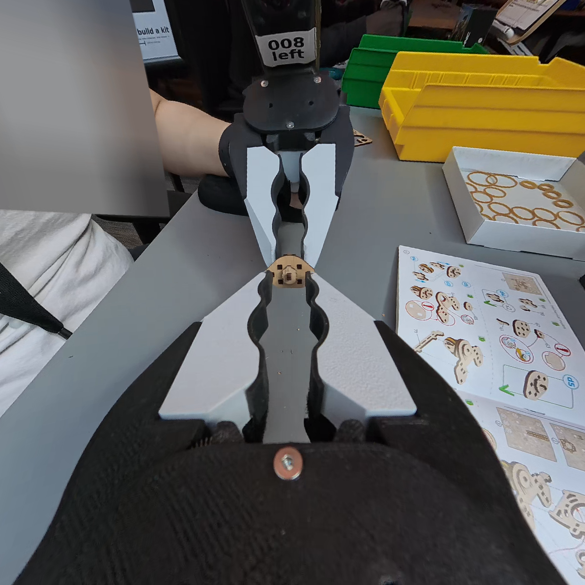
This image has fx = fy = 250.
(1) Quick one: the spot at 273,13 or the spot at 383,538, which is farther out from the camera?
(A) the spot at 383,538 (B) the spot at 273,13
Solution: B
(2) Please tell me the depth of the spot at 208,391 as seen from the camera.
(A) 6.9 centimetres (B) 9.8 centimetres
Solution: A
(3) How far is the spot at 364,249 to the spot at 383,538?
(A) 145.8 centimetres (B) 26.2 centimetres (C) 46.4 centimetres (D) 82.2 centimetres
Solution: B
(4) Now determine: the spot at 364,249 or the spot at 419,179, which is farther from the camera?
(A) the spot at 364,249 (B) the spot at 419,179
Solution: B
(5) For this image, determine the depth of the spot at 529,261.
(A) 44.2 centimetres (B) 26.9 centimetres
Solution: B
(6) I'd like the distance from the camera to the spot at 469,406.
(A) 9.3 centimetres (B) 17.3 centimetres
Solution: B
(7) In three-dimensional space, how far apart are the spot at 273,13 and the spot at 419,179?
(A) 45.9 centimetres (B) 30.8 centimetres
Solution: B
